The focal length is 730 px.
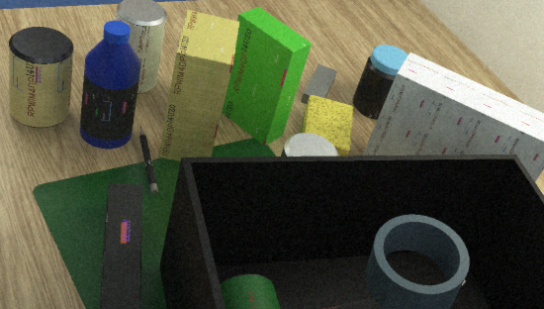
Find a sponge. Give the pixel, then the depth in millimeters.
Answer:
[329,122], 1031 millimeters

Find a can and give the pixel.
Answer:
(40, 76)

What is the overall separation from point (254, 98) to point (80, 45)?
29.1 cm

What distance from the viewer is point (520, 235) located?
0.828 m

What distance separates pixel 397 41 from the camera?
131.5cm

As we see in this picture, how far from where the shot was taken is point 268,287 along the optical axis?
748 millimetres

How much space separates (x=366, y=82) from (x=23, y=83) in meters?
0.484

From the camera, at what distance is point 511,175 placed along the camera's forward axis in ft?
2.763

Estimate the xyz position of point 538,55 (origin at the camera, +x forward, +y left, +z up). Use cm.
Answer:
(121.5, -45.6, 16.8)

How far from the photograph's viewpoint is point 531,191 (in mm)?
809

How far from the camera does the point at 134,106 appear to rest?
926 mm

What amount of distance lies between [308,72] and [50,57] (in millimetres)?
438

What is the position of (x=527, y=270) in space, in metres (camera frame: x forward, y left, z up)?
(0.817, -0.293, -0.133)

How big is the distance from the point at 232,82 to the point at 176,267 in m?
0.343

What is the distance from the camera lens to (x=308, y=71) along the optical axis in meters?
1.176

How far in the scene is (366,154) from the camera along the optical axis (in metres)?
1.005
